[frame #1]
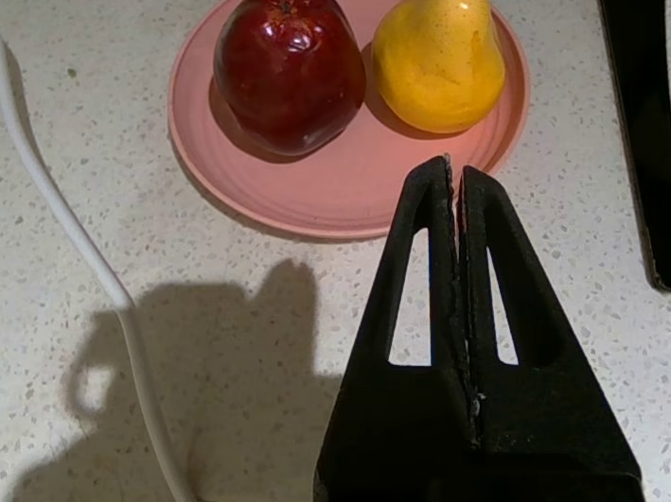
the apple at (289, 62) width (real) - 7.2 centimeters.
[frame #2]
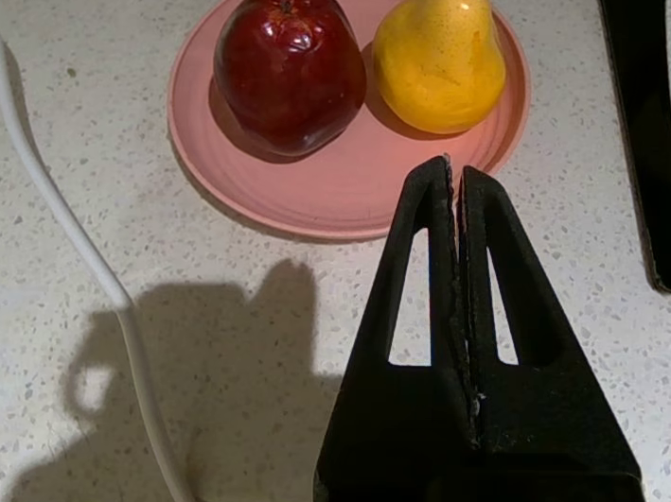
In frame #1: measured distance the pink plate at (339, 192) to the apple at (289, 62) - 7.5 centimeters.
